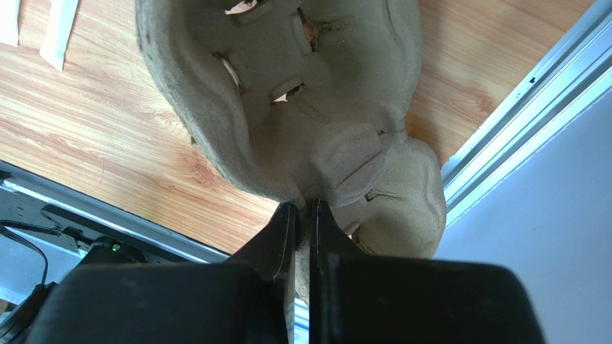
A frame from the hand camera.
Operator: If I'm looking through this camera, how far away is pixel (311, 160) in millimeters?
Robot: 135mm
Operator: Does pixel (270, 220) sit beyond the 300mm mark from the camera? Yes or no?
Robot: No
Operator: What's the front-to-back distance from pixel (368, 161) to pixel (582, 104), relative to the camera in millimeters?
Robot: 42mm
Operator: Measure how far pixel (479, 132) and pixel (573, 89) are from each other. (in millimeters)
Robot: 58mm
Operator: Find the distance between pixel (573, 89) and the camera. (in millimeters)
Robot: 182mm
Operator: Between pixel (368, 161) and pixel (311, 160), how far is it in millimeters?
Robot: 31mm
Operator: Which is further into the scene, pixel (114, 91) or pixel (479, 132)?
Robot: Pixel (114, 91)
